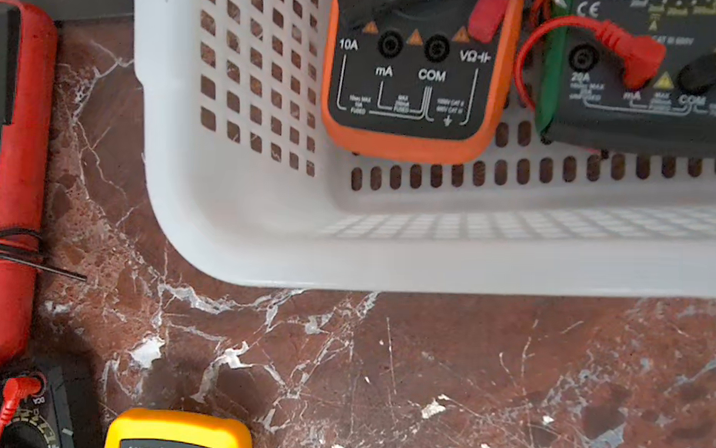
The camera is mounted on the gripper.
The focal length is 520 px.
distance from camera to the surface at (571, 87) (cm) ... 21
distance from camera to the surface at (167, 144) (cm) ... 17
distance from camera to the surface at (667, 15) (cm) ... 21
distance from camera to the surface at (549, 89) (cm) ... 21
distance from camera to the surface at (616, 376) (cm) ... 23
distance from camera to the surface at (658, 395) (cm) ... 23
